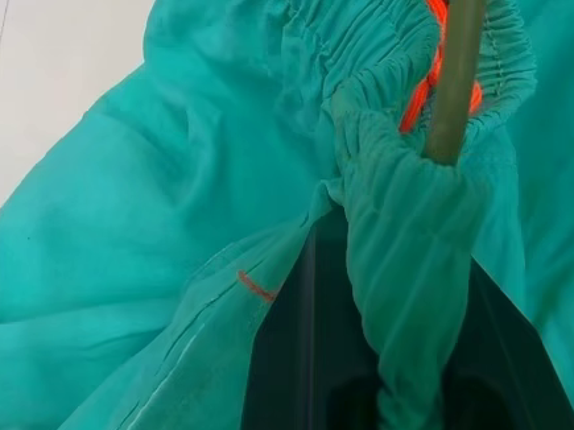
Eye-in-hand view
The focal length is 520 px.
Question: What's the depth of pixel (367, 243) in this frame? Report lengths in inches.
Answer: 2.5 in

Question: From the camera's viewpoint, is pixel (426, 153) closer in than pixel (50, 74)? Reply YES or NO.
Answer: YES

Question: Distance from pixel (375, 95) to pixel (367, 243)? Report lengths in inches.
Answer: 1.2 in

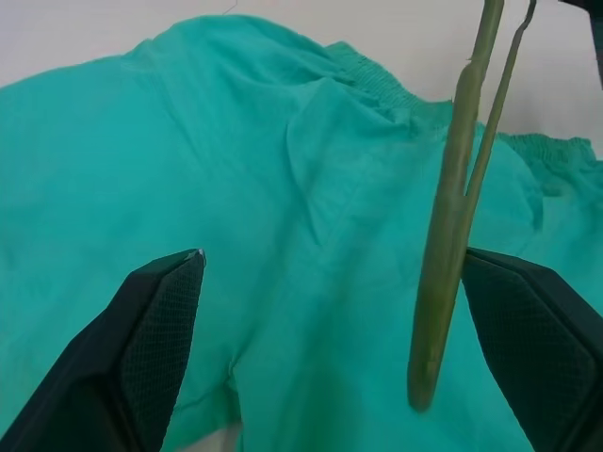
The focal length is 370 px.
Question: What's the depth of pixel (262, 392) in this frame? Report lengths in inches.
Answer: 6.1 in

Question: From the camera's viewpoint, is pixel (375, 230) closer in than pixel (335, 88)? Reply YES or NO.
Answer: YES

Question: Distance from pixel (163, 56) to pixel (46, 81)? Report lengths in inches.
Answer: 3.1 in

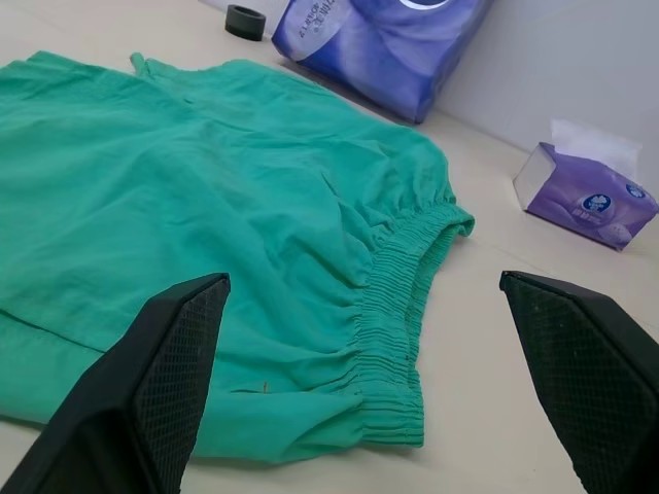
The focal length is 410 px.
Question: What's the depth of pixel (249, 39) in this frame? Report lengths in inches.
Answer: 26.9 in

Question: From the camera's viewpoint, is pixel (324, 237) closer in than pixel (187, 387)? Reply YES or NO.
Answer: NO

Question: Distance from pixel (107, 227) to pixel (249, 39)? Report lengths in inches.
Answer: 22.9 in

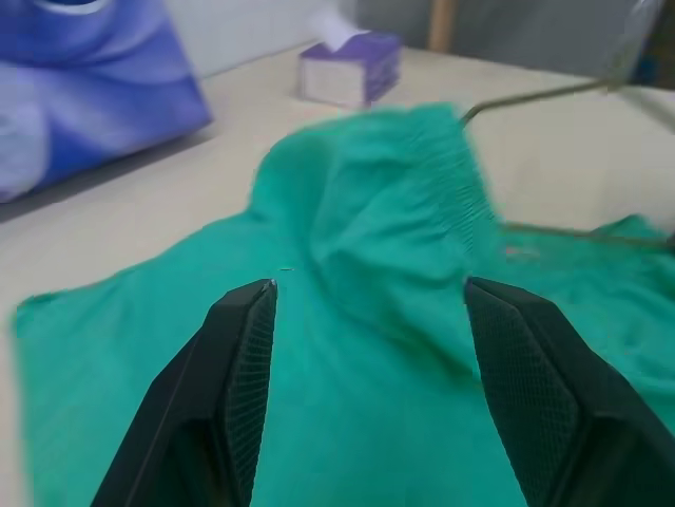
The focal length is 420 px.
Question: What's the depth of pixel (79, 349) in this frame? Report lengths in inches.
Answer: 9.2 in

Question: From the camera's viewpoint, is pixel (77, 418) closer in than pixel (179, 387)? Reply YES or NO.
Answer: NO

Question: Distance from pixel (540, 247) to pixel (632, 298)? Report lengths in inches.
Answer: 2.4 in

